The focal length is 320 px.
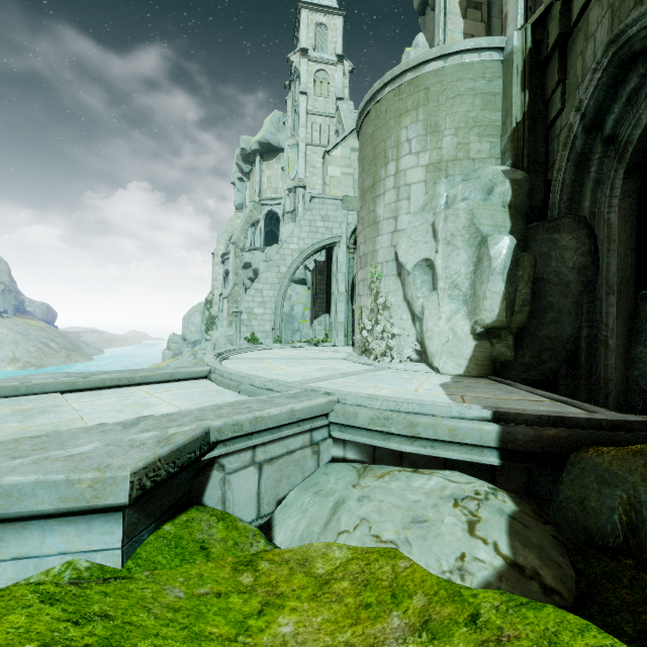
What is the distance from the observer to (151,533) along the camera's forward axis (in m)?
2.44

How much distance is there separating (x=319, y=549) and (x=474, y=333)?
5.74 metres

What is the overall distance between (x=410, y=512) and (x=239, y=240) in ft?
129

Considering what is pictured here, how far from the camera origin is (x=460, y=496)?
10.0ft

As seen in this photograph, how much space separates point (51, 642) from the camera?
1.16m

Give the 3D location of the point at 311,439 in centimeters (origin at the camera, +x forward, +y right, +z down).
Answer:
(405, -15, 145)

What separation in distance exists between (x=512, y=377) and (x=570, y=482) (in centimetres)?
418

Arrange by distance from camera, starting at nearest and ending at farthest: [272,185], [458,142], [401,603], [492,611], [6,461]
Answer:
[492,611] < [401,603] < [6,461] < [458,142] < [272,185]

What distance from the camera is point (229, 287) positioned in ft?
125

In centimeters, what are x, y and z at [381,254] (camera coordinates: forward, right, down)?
(891, 160, -191)

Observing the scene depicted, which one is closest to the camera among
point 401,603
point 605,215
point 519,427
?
point 401,603

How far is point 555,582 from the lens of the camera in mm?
2213

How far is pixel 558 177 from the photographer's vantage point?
6.72 metres

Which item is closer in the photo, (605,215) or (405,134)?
(605,215)

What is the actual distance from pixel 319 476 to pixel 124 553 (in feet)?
7.13

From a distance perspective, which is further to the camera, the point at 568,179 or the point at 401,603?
the point at 568,179

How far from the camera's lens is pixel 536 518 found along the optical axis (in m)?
2.99

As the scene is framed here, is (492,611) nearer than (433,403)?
Yes

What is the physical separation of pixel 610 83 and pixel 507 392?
209 inches

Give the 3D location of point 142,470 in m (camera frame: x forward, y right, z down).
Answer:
(2.16, -1.21, 0.98)

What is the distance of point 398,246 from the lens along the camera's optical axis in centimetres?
832

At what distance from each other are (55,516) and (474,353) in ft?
23.0

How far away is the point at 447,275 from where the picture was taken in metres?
7.10
